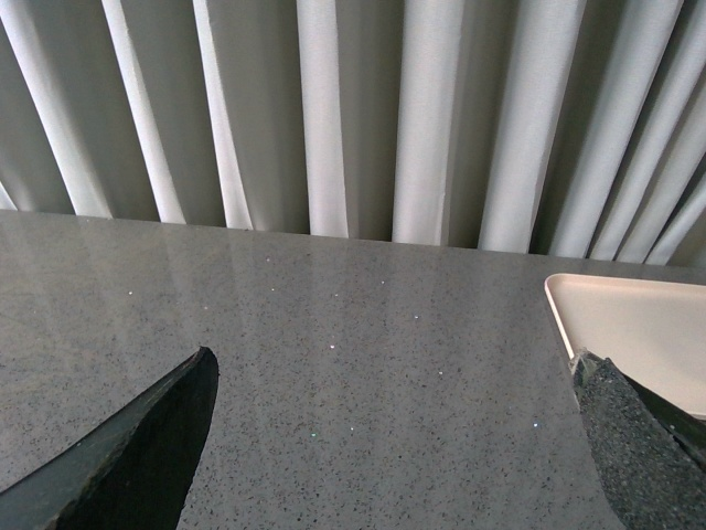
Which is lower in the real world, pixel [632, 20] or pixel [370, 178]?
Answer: Pixel [370, 178]
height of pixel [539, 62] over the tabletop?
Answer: About 261 millimeters
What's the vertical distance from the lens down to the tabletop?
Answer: About 316 millimeters
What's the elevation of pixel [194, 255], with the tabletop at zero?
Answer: About 0 millimeters
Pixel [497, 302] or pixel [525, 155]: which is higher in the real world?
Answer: Pixel [525, 155]
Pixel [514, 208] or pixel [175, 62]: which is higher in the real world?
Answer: Pixel [175, 62]
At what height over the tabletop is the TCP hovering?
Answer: About 245 millimeters
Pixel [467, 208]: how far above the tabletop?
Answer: About 53 millimeters
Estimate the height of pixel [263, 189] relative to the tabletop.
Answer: About 70 millimeters
